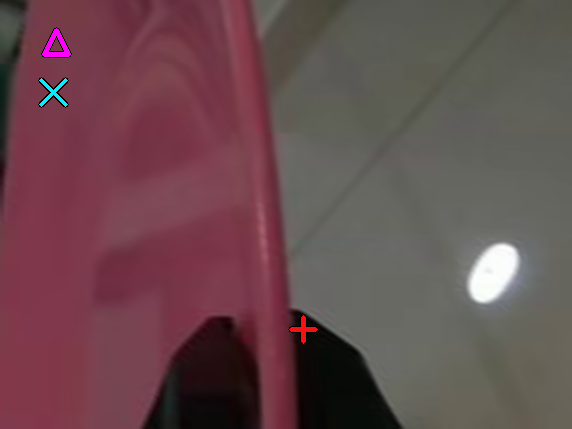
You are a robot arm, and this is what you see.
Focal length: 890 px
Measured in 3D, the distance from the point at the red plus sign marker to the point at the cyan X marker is 119 mm.
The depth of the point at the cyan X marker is 192 mm.
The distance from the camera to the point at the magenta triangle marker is 187 mm.
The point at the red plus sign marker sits 92 mm from the camera.
